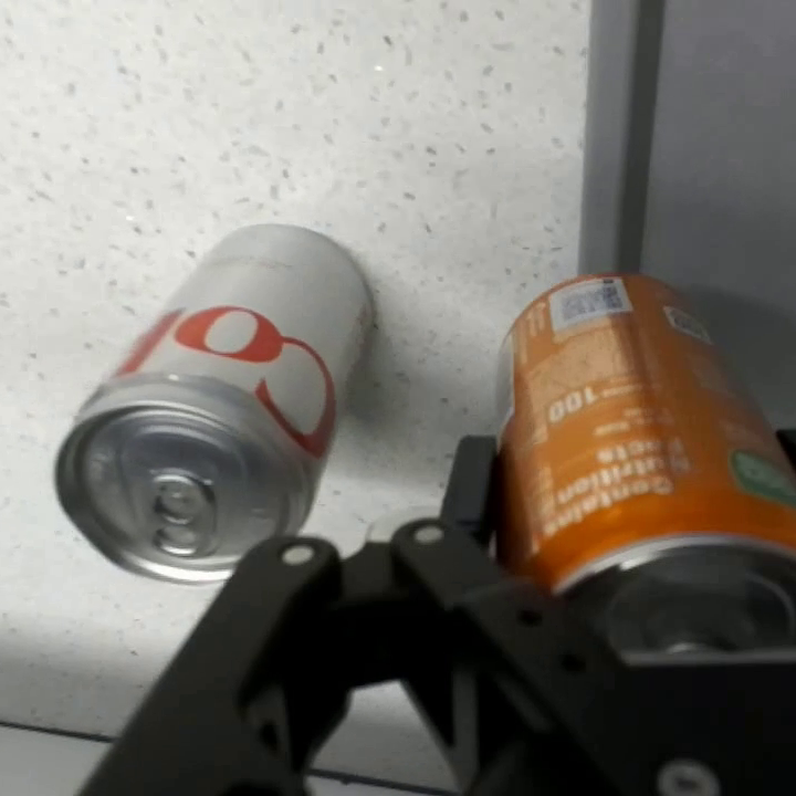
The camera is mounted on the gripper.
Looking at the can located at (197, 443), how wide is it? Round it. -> About 5cm
